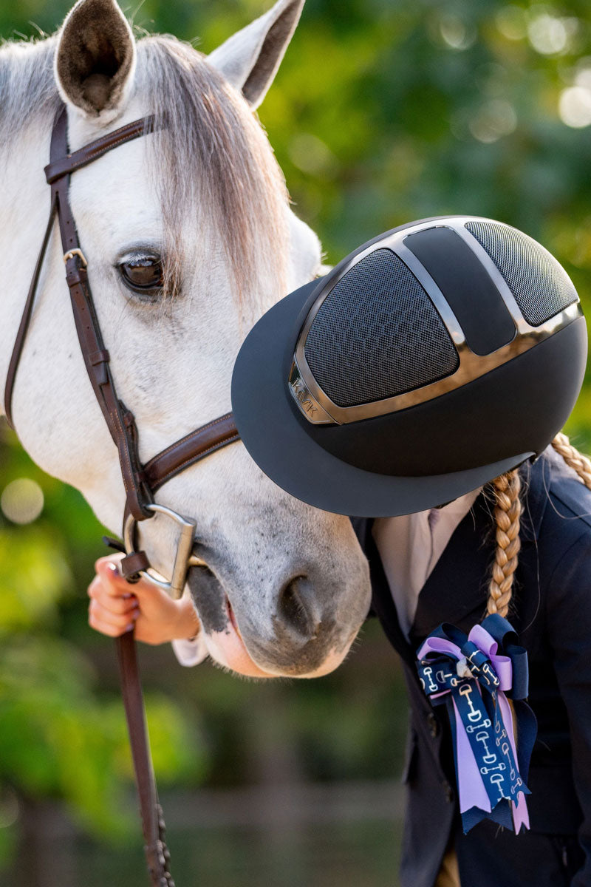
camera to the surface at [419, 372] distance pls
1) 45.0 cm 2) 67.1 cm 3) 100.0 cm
3

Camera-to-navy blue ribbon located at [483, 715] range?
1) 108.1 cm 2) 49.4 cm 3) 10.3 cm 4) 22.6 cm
1

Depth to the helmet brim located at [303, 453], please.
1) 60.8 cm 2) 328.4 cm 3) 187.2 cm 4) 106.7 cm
4

